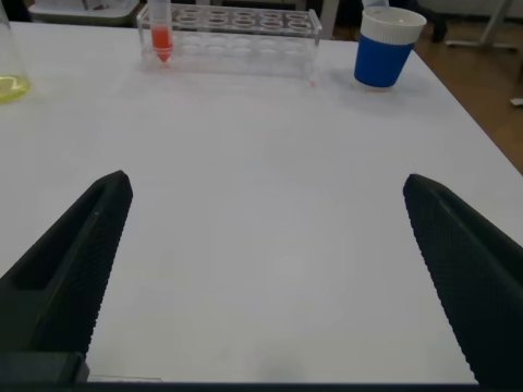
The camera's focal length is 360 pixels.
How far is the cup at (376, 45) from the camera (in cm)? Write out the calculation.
Actual size ≈ 6.5 cm
Edges: (358, 43), (410, 51)
Size in the image = √((410 − 358)² + (51 − 43)²) = 53 px
Distance from the camera = focal length × actual size / size in the image = 360 × 6.5 / 53 = 44.2 cm
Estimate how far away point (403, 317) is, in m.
0.247
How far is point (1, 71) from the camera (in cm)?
40.3
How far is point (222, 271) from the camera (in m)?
0.267
